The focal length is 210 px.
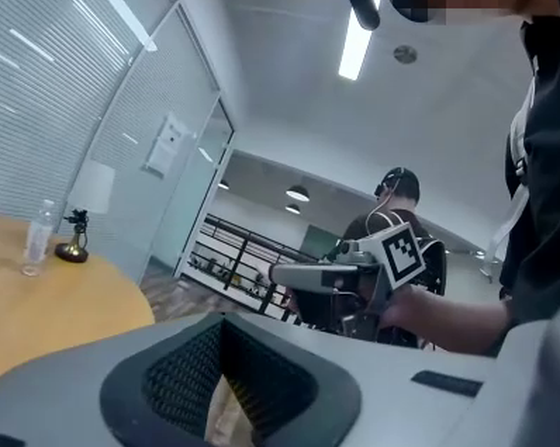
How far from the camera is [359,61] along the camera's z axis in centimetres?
162.4

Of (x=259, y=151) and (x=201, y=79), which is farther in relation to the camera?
(x=259, y=151)

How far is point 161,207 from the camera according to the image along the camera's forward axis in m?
1.761

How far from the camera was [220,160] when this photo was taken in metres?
2.828

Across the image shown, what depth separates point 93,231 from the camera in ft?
3.378

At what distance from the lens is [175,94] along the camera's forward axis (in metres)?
1.328

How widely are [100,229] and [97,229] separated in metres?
0.027

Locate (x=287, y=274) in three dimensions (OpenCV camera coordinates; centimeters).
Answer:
(1.0, 6.2, 26.0)

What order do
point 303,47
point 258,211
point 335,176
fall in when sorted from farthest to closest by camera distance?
1. point 258,211
2. point 335,176
3. point 303,47

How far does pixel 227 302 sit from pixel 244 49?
329.7 centimetres

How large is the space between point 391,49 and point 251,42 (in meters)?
1.509

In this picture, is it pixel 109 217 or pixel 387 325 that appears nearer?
pixel 387 325

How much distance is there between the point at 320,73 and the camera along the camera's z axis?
230.5cm

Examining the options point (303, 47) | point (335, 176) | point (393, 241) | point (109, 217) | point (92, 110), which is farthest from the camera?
point (335, 176)

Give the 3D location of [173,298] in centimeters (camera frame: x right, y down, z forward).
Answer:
(-117.1, 89.6, 216.7)

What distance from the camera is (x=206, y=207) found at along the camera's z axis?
9.257ft

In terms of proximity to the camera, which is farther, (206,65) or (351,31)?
(206,65)

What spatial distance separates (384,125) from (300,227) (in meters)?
2.647

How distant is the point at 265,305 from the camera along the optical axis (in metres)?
2.221

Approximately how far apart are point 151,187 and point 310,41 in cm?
219.6

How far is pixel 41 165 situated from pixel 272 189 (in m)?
4.360

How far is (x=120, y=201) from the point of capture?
3.930ft

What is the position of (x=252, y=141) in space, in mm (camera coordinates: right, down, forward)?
(-371, -1224, 3012)
